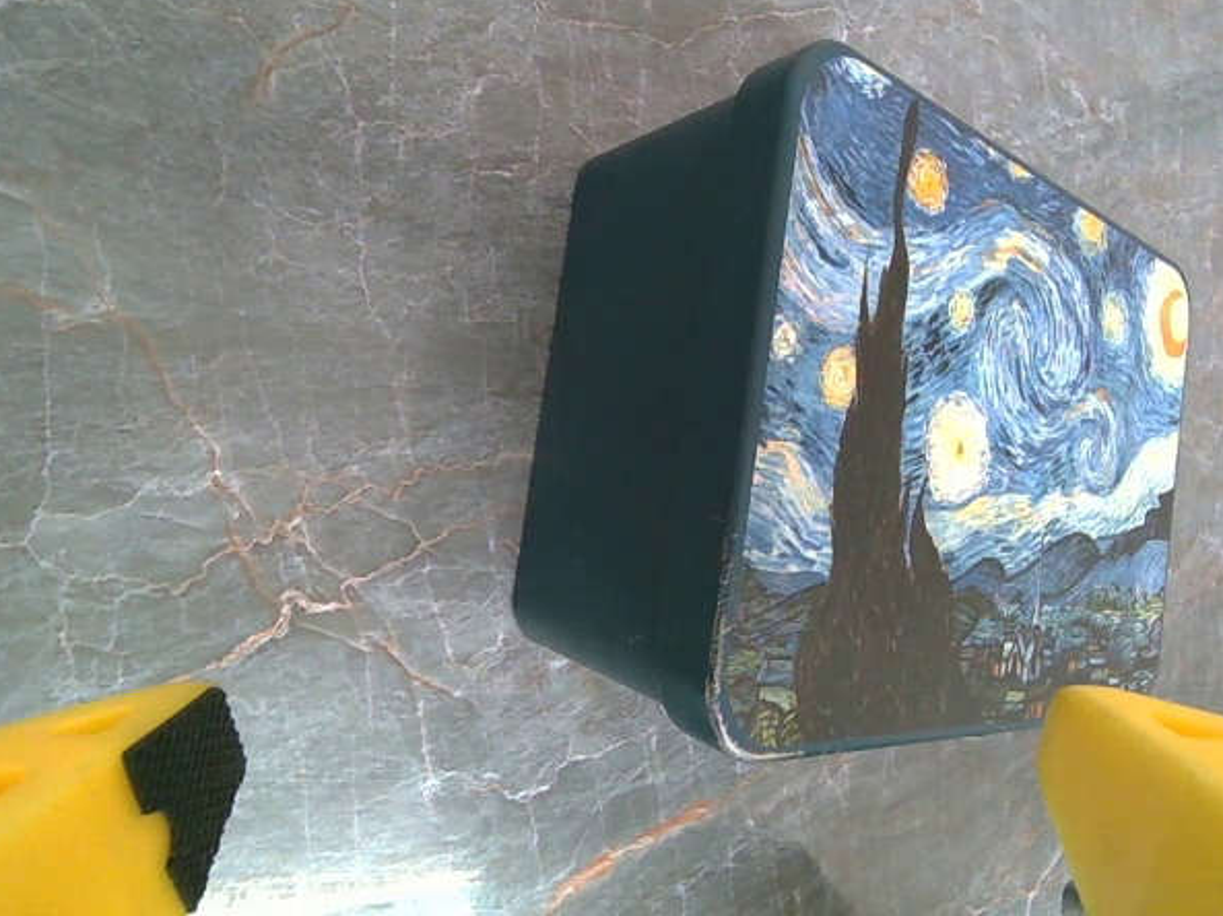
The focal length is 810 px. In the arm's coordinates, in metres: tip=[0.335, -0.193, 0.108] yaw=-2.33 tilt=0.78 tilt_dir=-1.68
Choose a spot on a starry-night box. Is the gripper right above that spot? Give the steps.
Starry-night box: pixel (852, 481)
Spot straight below the gripper: (354, 587)
Gap right in the picture: about 0.067 m
Gap up in the picture: about 0.022 m
Picture right, in the arm's axes = (cos(yaw), sin(yaw)) = (cos(-2.33), sin(-2.33)) = (-0.688, -0.725)
Picture up, in the arm's axes = (-sin(yaw), cos(yaw)) = (0.725, -0.688)
Move = gap right * picture right + gap up * picture up = 0.067 * (-0.688, -0.725) + 0.022 * (0.725, -0.688) = (-0.030, -0.064) m
New position = tip + move = (0.335, -0.193) + (-0.030, -0.064) = (0.305, -0.257) m
Length of the move = sqrt((-0.030)^2 + (-0.064)^2) = 0.071 m
Lined up (within 0.02 m)? 0.071 >= 0.02, so no
